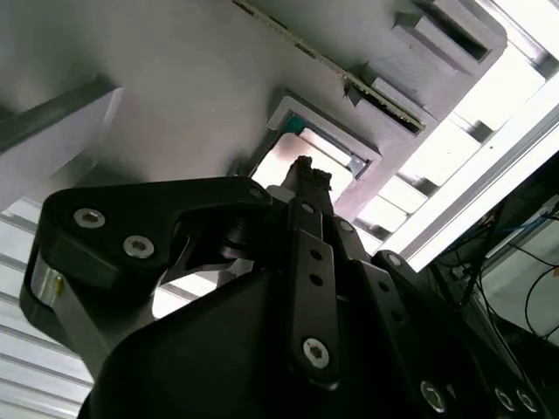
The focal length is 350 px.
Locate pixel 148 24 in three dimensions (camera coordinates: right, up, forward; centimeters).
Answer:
(-5.7, 8.2, 15.2)

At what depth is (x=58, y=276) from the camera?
0.237 ft

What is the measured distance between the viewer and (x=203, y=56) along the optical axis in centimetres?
15.9

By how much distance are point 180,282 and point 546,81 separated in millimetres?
245

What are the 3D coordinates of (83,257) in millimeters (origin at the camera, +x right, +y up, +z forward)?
(-39, -10, 68)

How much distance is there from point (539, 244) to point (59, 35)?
51.94 inches

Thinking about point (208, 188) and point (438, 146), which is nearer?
point (208, 188)

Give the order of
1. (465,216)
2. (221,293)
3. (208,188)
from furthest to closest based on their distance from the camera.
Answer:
(465,216) → (208,188) → (221,293)

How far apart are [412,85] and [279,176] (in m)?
0.077

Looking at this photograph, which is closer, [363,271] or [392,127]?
[363,271]

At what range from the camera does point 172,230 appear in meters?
0.083

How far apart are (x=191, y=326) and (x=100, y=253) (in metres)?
0.023

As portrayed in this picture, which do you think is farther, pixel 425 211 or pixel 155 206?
pixel 425 211

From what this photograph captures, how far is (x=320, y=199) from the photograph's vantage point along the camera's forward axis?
0.469 ft

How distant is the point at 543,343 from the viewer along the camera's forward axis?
1.387 metres

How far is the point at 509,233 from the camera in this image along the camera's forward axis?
0.961 metres

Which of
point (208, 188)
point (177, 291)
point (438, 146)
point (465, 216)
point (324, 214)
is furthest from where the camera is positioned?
point (177, 291)

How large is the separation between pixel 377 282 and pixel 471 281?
3.378ft

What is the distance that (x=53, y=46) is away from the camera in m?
0.159

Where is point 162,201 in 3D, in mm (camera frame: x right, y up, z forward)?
(-30, 2, 90)

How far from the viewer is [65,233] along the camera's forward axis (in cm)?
6.8

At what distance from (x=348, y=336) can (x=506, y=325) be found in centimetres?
161.4

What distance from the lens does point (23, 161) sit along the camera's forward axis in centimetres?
11.5
